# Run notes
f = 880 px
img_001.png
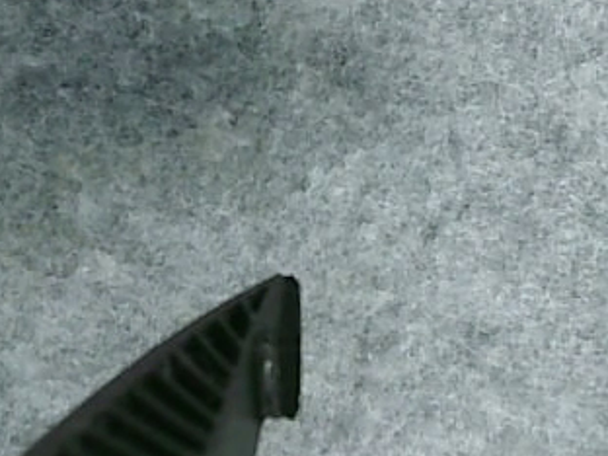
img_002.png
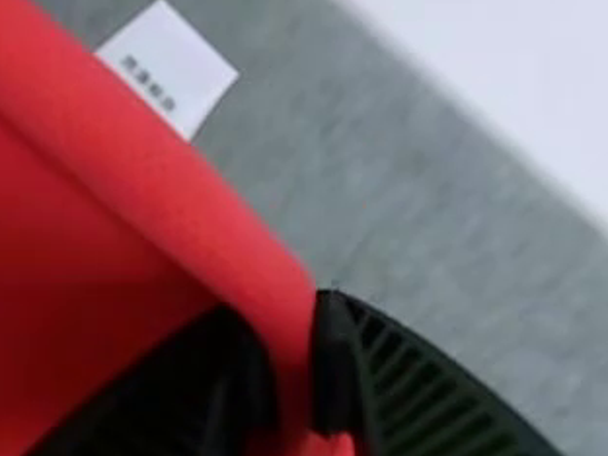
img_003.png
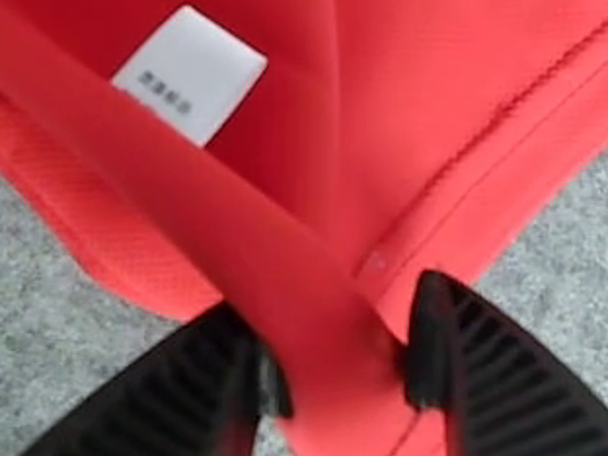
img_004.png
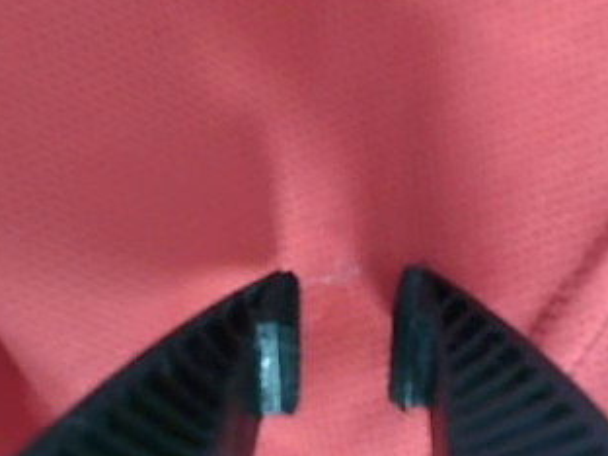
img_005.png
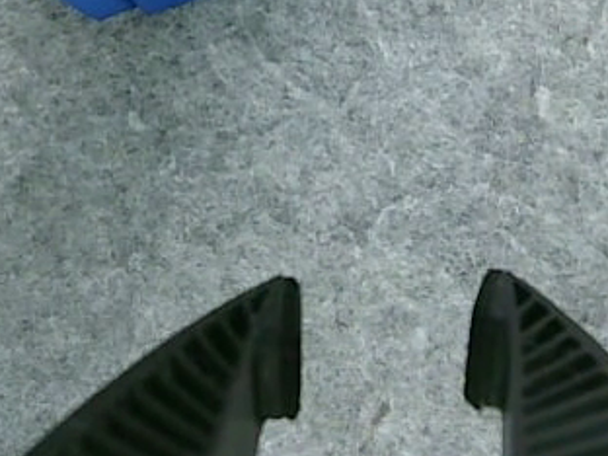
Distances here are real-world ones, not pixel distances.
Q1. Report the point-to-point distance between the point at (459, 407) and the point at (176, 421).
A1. Approximately 16.2 centimeters

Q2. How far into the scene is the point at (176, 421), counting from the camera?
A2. Approximately 10.3 centimeters

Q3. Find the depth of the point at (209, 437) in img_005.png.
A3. Approximately 10.1 centimeters

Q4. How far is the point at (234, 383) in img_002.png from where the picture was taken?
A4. Approximately 11.2 centimeters

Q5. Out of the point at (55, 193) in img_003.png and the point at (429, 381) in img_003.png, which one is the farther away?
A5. The point at (55, 193) in img_003.png

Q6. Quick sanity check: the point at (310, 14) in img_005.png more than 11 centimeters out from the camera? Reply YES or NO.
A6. YES

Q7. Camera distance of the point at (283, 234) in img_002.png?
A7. Approximately 44.0 centimeters

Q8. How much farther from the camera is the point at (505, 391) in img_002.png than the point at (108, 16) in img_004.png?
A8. 32.5 centimeters

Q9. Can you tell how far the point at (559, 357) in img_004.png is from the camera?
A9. Approximately 13.2 centimeters

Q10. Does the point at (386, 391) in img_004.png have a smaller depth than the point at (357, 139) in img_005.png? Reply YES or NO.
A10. YES

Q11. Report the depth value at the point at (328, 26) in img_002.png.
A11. Approximately 51.4 centimeters

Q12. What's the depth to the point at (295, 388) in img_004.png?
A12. Approximately 12.3 centimeters

